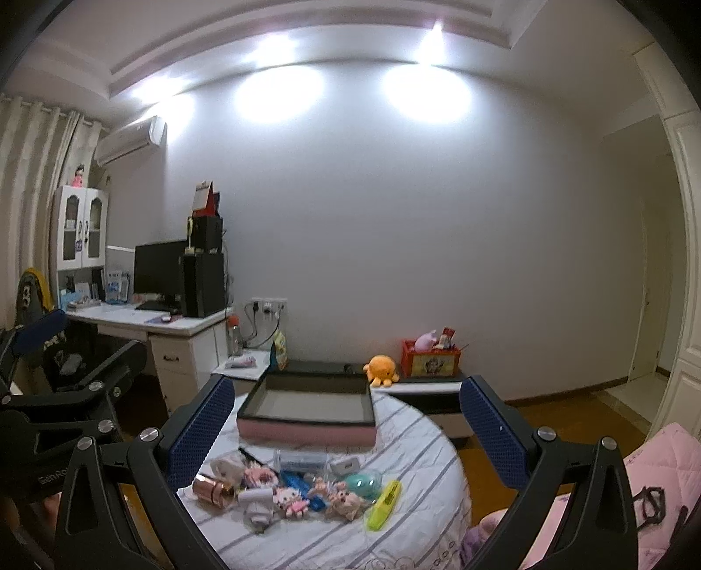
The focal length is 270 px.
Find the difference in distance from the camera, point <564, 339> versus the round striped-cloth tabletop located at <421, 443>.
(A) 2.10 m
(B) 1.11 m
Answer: B
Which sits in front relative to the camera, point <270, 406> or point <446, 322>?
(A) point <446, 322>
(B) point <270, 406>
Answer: B
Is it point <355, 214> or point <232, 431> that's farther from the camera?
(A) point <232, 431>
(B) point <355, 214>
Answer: B
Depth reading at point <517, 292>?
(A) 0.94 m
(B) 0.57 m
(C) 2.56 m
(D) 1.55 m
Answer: D
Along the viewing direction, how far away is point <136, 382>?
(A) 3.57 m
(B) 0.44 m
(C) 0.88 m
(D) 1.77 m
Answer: D
